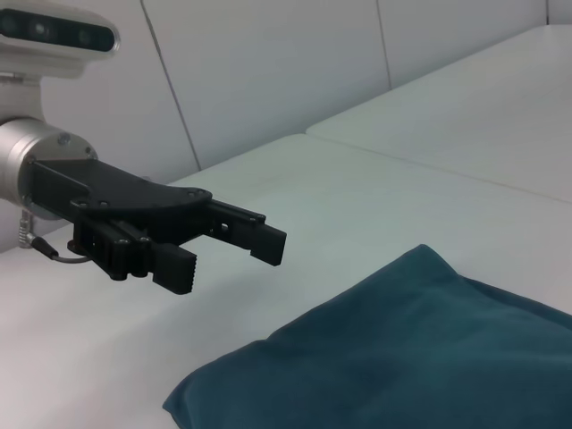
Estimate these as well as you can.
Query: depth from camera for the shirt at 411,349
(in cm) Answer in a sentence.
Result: The shirt at 411,349 has a depth from the camera of 30.7 cm.
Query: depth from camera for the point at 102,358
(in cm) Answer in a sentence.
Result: The point at 102,358 has a depth from the camera of 46.1 cm.
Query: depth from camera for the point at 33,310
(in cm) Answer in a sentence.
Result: The point at 33,310 has a depth from the camera of 57.7 cm.
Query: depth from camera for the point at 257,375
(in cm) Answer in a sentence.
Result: The point at 257,375 has a depth from the camera of 33.7 cm.
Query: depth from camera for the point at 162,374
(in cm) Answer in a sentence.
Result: The point at 162,374 has a depth from the camera of 41.9 cm.
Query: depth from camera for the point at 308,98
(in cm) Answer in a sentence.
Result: The point at 308,98 has a depth from the camera of 94.3 cm.
